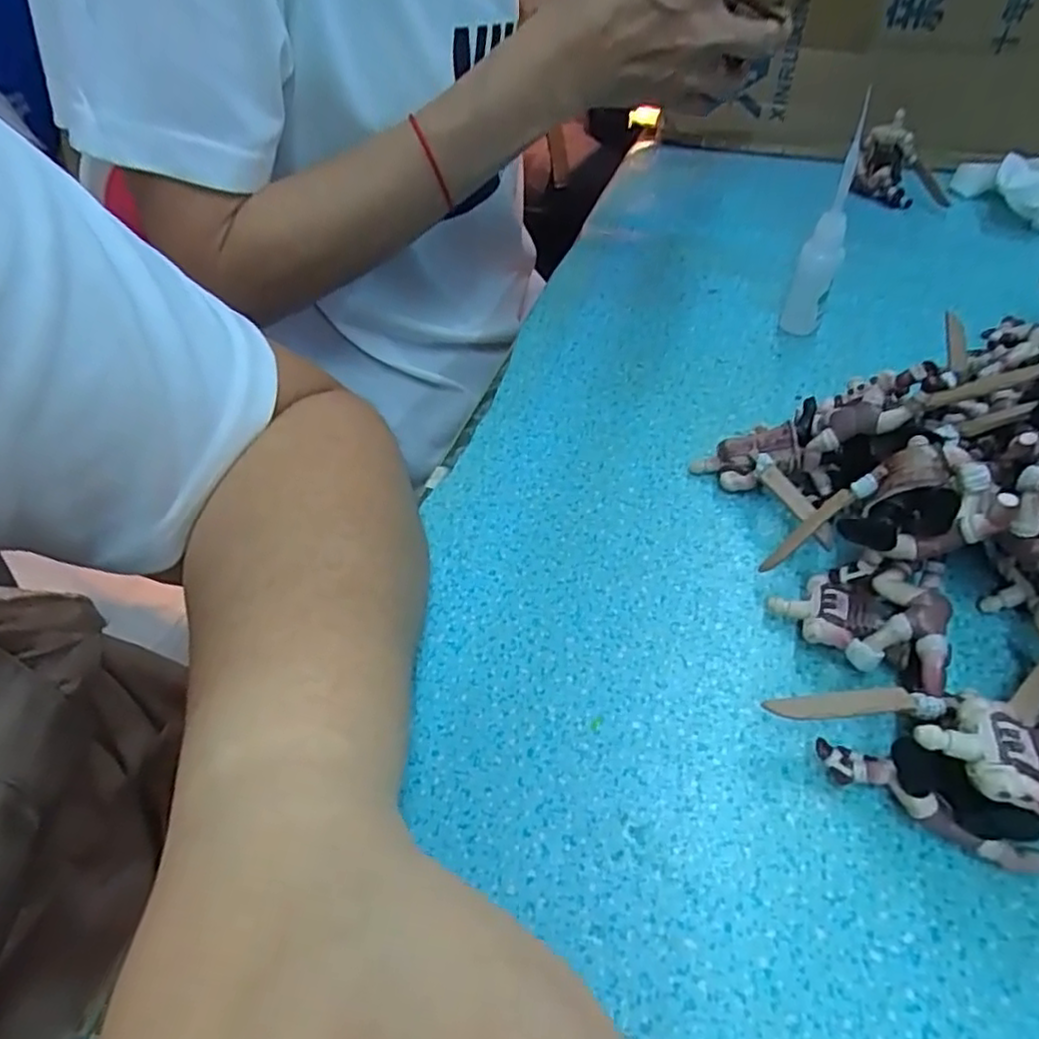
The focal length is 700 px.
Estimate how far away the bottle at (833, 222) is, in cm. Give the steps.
Edges: (871, 90), (780, 329)
Actual size ≈ 13.8 cm
Size in pixels = √((871 - 780)² + (329 - 90)²) = 256 px
Depth = focal length × actual size / size in pixels = 700 × 13.8 / 256 = 37.7 cm
